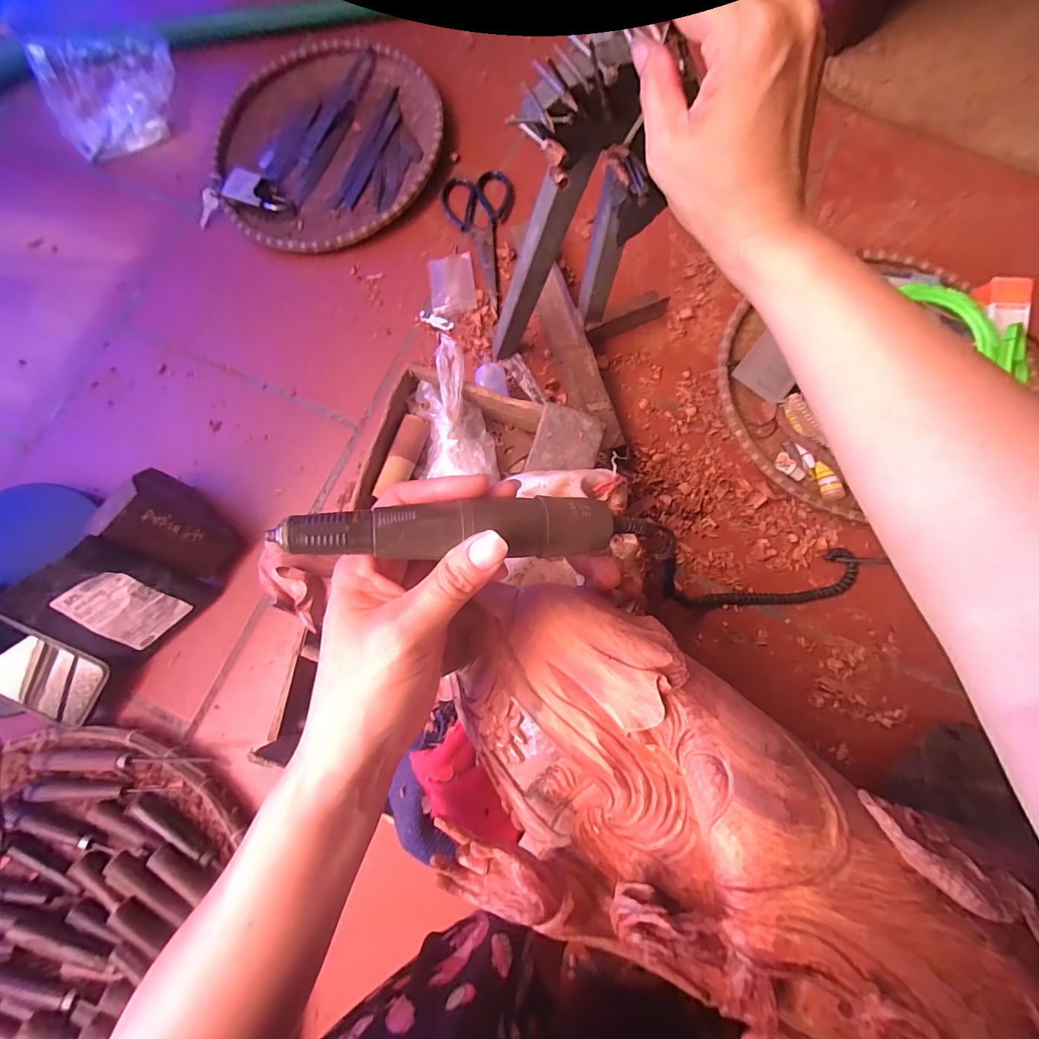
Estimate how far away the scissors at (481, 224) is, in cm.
62.2
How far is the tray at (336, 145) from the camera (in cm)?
64.9
